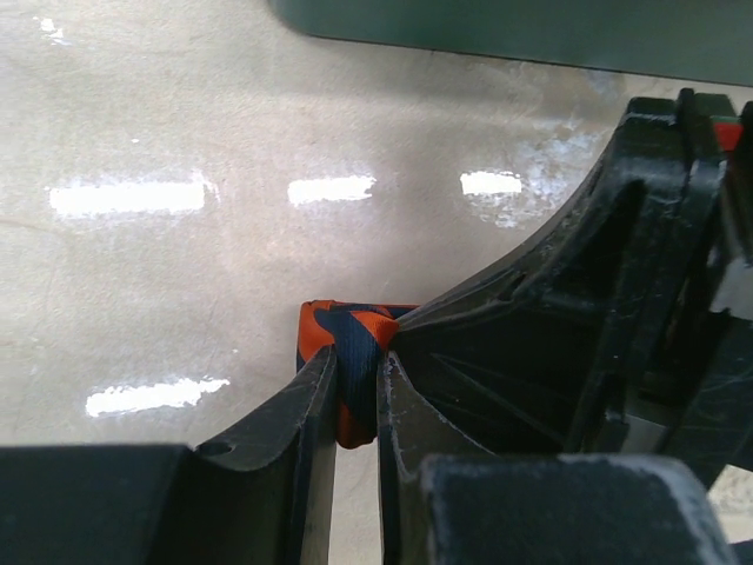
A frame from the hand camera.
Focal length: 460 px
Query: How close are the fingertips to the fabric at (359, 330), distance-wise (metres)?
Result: 0.023 m
